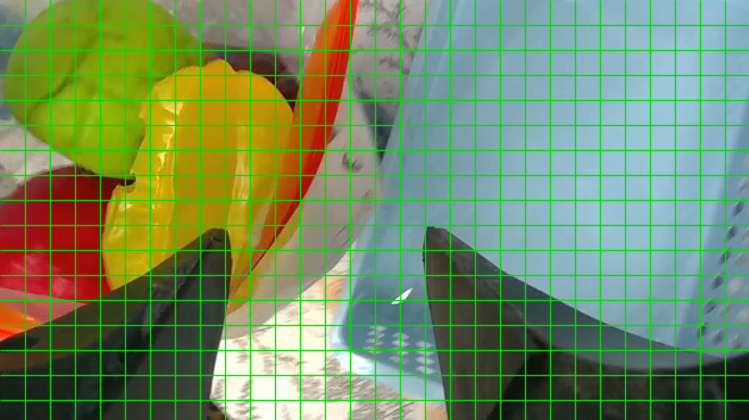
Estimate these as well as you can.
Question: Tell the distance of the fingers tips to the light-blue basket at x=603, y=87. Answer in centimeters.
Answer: 28.7 cm, roughly.

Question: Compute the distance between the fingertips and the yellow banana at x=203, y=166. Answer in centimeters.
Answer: It measures 5.0 cm.

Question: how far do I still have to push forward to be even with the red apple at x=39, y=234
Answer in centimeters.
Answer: That'd be 3.0 cm.

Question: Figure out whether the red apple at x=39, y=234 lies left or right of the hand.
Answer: The red apple at x=39, y=234? left.

